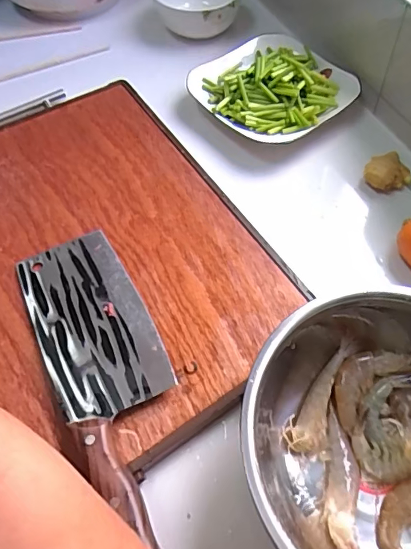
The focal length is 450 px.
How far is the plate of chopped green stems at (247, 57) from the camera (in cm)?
56.0
